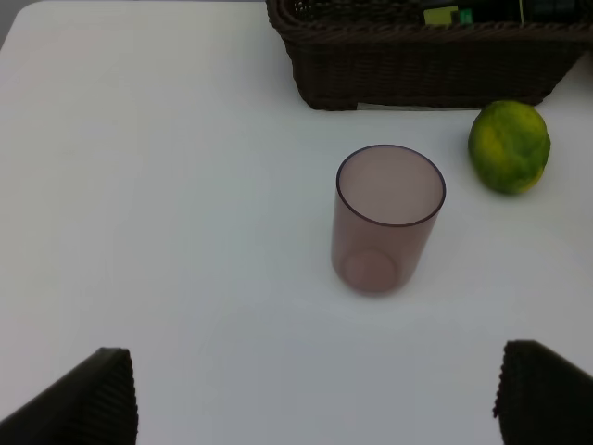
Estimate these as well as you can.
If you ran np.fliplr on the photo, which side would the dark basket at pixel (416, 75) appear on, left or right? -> left
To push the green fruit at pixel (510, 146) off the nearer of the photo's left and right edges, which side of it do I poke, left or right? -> left
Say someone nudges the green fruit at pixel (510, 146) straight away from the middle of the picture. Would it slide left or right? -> right
